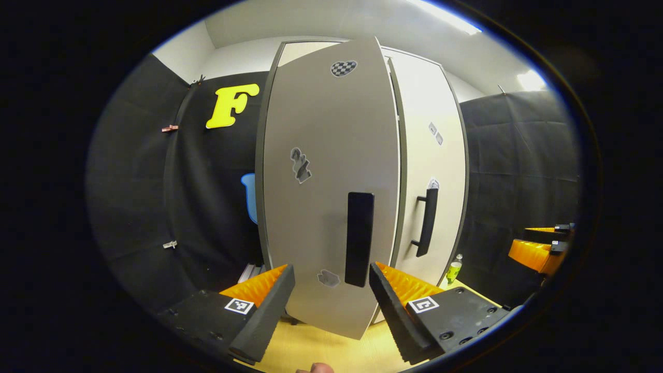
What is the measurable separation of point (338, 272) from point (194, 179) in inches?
34.29

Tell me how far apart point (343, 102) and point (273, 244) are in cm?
35.4

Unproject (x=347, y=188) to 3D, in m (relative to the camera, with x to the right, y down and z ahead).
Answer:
(0.024, 0.001, 0.243)

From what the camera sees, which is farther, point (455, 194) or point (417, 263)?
point (455, 194)

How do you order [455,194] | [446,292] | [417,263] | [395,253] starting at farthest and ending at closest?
[455,194], [417,263], [395,253], [446,292]

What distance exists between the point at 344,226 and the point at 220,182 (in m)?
0.770

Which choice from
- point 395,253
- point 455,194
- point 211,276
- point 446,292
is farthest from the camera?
point 211,276

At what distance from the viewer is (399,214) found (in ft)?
0.693

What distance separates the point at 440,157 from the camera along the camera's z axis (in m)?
0.246

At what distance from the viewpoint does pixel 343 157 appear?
24.3 centimetres

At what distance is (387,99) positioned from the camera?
199 mm

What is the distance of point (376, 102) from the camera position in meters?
0.207

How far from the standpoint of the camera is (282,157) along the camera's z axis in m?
0.306

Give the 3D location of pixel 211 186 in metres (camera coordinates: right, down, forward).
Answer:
(-0.632, -0.010, 0.706)

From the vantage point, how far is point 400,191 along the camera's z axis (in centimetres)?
21.0

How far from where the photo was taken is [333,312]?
277mm

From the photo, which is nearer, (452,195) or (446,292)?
(446,292)

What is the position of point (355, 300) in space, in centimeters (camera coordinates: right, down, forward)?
(4.6, 24.4, 24.6)

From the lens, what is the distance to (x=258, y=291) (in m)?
0.085

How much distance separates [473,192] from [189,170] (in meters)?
1.400

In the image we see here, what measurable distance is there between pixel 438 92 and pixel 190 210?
1.146 m

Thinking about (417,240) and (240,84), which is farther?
(240,84)

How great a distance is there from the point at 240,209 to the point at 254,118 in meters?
0.559
